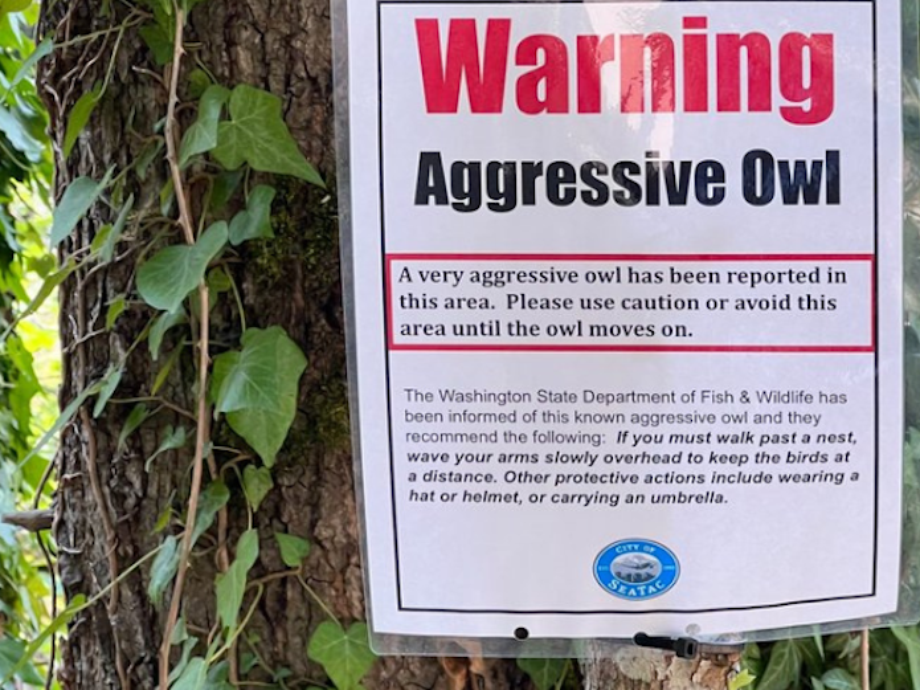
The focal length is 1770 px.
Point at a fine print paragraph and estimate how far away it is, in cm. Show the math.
Location: (628, 445)
Edges: (405, 453), (870, 441)
Size in pixels = sqrt((870 - 405)**2 + (453 - 441)**2) = 465 px
Actual size ~ 19.0 cm
Depth = focal length * actual size / size in pixels = 1770 * 19.0 / 465 = 72.3 cm
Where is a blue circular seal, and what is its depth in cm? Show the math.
Location: (636, 570)
Edges: (595, 568), (678, 570)
Size in pixels = sqrt((678 - 595)**2 + (570 - 568)**2) = 83 px
Actual size ~ 3.4 cm
Depth = focal length * actual size / size in pixels = 1770 * 3.4 / 83 = 72.5 cm
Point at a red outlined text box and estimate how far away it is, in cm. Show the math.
Location: (625, 257)
Edges: (387, 297), (875, 309)
Size in pixels = sqrt((875 - 387)**2 + (309 - 297)**2) = 488 px
Actual size ~ 20.1 cm
Depth = focal length * actual size / size in pixels = 1770 * 20.1 / 488 = 72.9 cm
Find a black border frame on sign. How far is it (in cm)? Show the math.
Location: (875, 298)
Edges: (605, 611), (653, 1)
Size in pixels = sqrt((653 - 605)**2 + (611 - 1)**2) = 612 px
Actual size ~ 25.0 cm
Depth = focal length * actual size / size in pixels = 1770 * 25.0 / 612 = 72.3 cm
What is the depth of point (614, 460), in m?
0.724
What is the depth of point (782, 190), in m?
0.720
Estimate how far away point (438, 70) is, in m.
0.719
